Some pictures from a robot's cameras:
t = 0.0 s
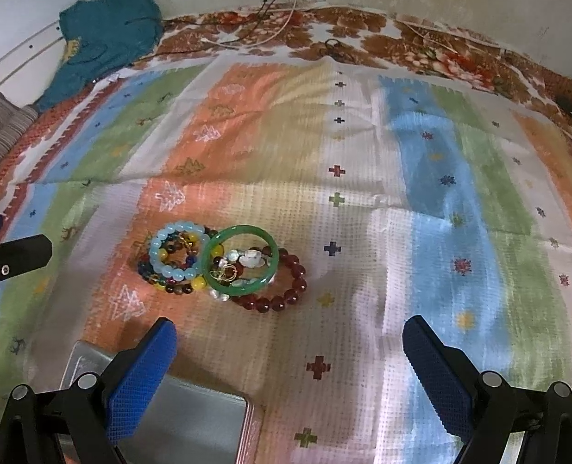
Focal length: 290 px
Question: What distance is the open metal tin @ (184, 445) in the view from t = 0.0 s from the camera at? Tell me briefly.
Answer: I'd estimate 126 millimetres.

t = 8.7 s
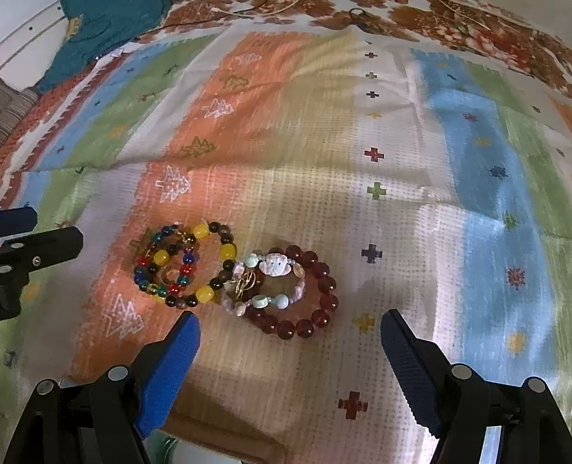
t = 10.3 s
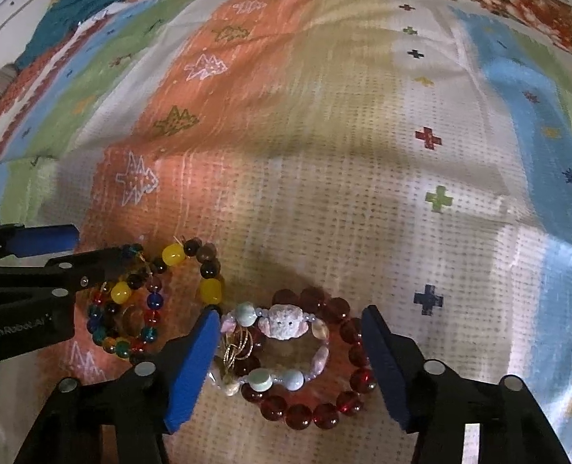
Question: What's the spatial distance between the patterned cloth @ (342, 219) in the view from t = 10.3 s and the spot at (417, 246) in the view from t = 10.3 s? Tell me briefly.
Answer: Straight line: 43 millimetres.

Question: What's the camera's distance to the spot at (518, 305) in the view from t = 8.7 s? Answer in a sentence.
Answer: The camera is 178 millimetres from the spot at (518, 305) in the view from t = 8.7 s.

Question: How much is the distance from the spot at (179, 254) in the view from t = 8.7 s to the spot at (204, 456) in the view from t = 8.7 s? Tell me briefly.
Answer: roughly 166 millimetres

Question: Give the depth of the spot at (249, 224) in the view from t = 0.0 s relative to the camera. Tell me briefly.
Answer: 298 millimetres from the camera.

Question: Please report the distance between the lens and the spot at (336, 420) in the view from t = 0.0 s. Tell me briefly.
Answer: It's 175 millimetres away.

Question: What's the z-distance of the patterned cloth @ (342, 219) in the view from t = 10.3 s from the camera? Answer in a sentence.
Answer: The patterned cloth @ (342, 219) in the view from t = 10.3 s sits about 152 millimetres away.

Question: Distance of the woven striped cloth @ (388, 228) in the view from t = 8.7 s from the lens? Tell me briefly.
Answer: Close to 222 millimetres.

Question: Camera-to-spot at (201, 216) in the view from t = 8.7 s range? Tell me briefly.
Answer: Its depth is about 253 millimetres.

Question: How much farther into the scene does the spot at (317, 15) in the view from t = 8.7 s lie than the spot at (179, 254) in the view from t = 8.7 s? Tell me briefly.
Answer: Looks like 266 millimetres.

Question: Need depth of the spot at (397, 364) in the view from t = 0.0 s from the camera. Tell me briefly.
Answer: Somewhere near 202 millimetres.

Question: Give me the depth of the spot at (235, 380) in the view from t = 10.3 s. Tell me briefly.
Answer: Roughly 124 millimetres.

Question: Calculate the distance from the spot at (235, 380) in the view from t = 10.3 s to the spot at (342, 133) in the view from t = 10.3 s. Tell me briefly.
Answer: I get 155 millimetres.

